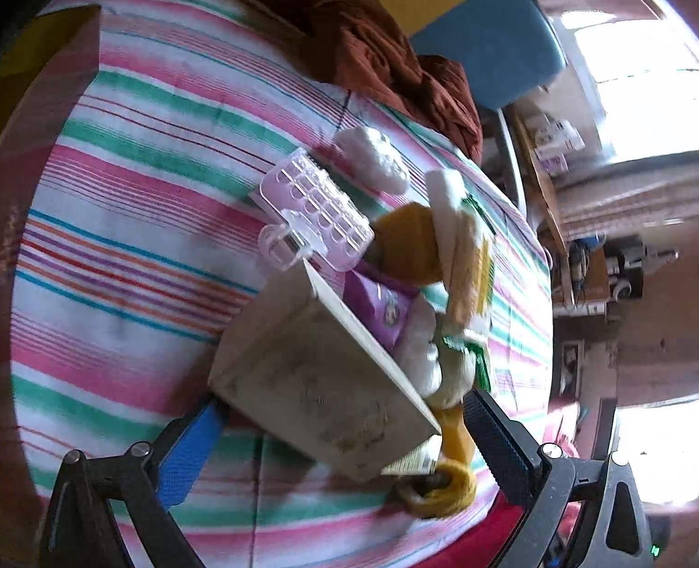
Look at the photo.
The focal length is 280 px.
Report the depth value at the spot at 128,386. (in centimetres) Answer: Close to 9.6 centimetres.
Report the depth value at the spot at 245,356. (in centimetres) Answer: Close to 9.1 centimetres.
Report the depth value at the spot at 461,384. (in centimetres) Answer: Close to 17.1 centimetres.
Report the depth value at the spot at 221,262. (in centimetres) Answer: Close to 13.9 centimetres.
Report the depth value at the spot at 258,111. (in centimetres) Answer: Close to 16.6 centimetres.
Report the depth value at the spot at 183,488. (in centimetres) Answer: Close to 5.9 centimetres.
